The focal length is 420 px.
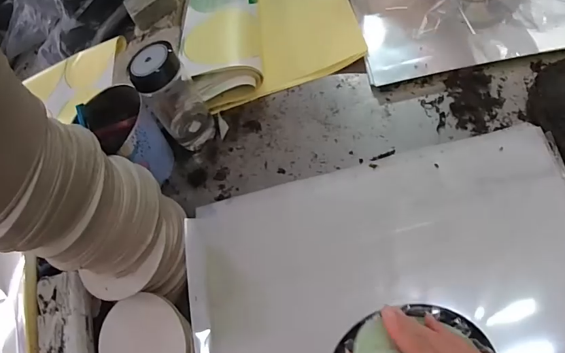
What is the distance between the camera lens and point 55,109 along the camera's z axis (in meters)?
0.801

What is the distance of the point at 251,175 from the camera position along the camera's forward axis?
0.638 m

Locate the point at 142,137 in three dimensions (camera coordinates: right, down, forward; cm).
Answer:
(-20.9, -5.5, 59.6)

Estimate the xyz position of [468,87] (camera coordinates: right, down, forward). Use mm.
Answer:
(282, -139, 591)

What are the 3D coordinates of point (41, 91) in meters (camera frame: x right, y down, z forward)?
(-0.550, -0.176, 0.810)

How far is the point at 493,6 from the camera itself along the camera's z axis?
0.635m

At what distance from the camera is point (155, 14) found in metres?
0.818

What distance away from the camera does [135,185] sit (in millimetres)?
494

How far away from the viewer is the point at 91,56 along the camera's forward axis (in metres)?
0.809

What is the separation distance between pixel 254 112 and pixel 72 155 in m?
0.357

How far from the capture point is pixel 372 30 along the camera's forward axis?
0.650m

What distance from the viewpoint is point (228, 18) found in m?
0.774

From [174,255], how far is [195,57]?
1.182ft

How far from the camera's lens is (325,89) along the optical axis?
2.229 feet
